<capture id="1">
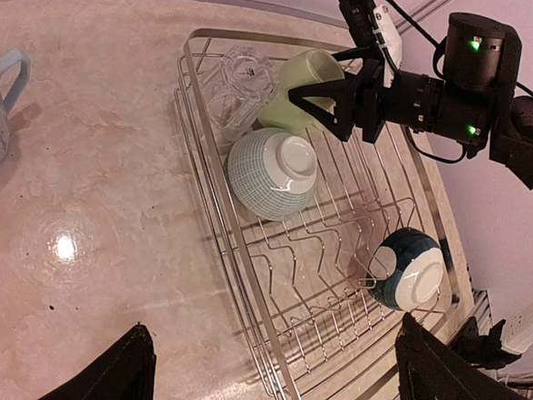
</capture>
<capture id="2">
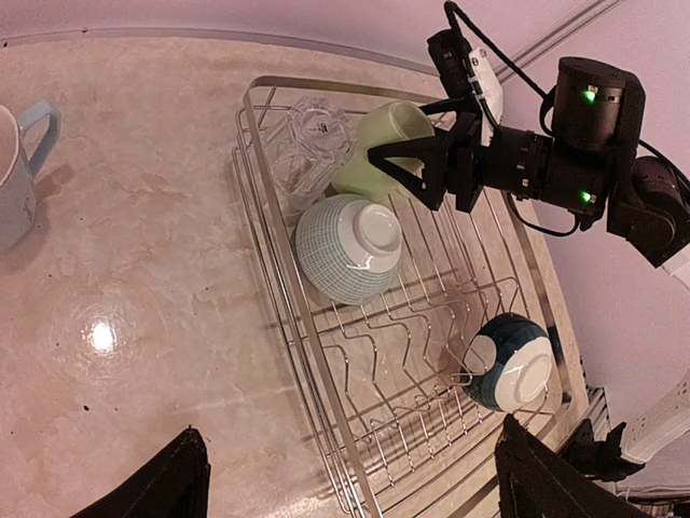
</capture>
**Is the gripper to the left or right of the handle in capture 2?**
right

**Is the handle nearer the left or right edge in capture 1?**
left

